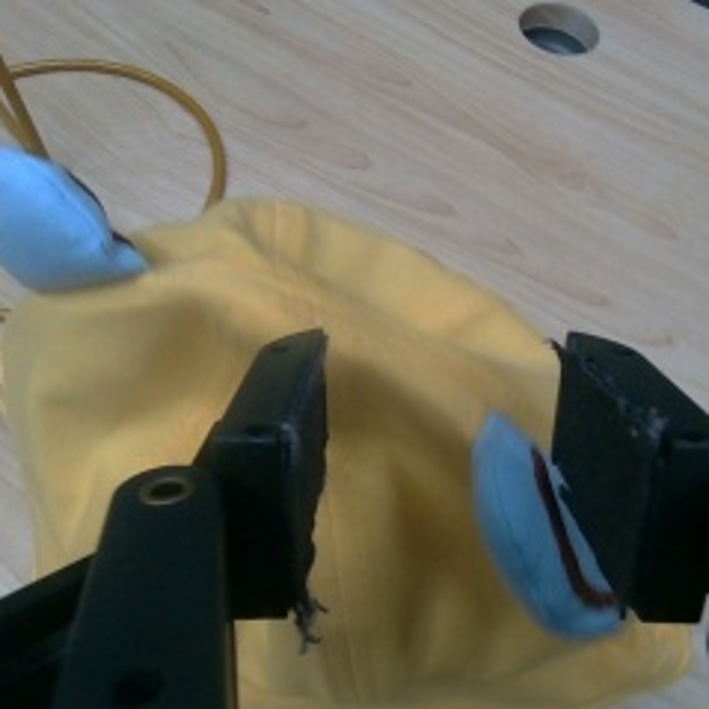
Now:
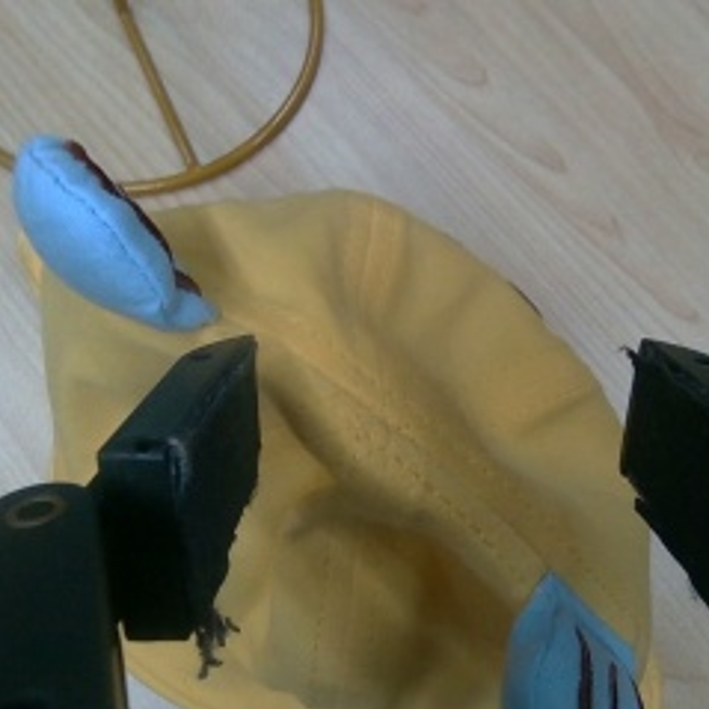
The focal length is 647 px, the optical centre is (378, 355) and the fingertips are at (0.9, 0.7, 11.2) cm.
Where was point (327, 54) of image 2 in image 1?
[232, 170]
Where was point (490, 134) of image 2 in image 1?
[384, 201]
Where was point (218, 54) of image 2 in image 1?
[138, 191]
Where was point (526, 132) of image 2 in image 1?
[414, 192]
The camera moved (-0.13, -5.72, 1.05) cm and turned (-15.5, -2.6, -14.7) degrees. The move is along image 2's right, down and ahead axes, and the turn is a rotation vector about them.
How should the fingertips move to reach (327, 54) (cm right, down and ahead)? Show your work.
Same point in image 1: (232, 170)
Lens distortion: small
Without the rotation = (232, 170) rotated by (15.5, 2.6, 14.7) degrees = (327, -70)
Disparity in y = -70 - 54 = -124 px
Pixels from centre = -70 - 355 = -425 px
Depth = (focal length × move down - pixels from centre × move ahead) / disparity = (647 × (-5.72) - (-425) × 1.05) / (-124) = (-3700.84 - (-446.25)) / (-124) = -3254.59 / (-124) = 26.2 cm
Right of the camera = (x - centre x) × depth / focal length = (327 - 378) × 26.2 / 647 = -2.1 cm
Down from the camera = (y - centre y) × depth / focal length = (54 - 355) × 26.2 / 647 = -12.2 cm
Offset = (right, down, depth) - fingertips = (-2.1, -12.2, 26.2) - (0.9, 0.7, 11.2) = (-3.0, -12.9, 15.0) cm
Between the fingers? no
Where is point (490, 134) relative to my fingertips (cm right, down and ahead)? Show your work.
Same point in image 1: (384, 201)
Lens distortion: small
Without the rotation = (384, 201) rotated by (15.5, 2.6, 14.7) degrees = (483, 11)
Disparity in y = 11 - 134 = -123 px
Pixels from centre = 11 - 355 = -344 px
Depth = (focal length × move down - pixels from centre × move ahead) / disparity = (647 × (-5.72) - (-344) × 1.05) / (-123) = (-3700.84 - (-361.2)) / (-123) = -3339.64 / (-123) = 27.2 cm
Right of the camera = (x - centre x) × depth / focal length = (490 - 378) × 27.2 / 647 = 4.7 cm
Down from the camera = (y - centre y) × depth / focal length = (134 - 355) × 27.2 / 647 = -9.3 cm
Offset = (right, down, depth) - fingertips = (4.7, -9.3, 27.2) - (0.9, 0.7, 11.2) = (3.8, -10.0, 16.0) cm
Between the fingers? no
